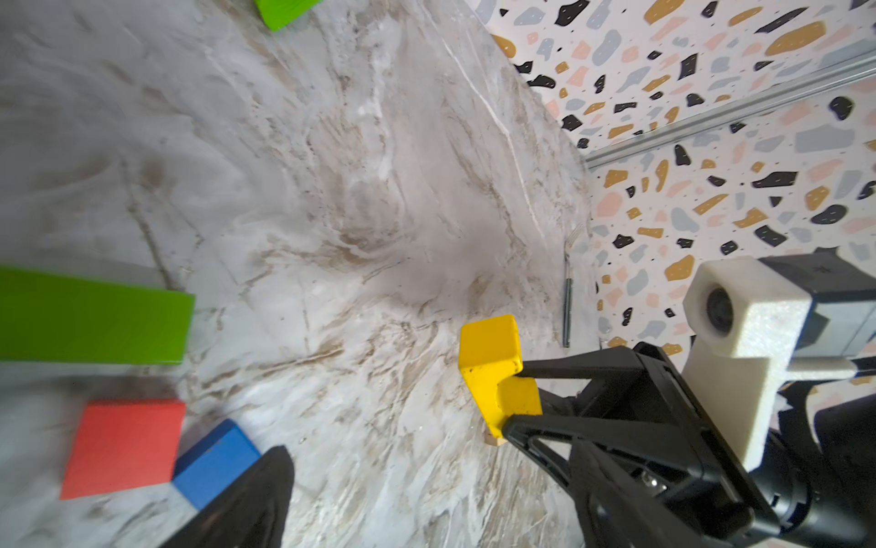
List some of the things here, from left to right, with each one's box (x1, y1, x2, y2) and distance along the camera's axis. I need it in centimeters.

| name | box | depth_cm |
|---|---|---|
| red block | [60, 400, 186, 500] | 11.7 |
| blue block | [172, 419, 261, 511] | 13.5 |

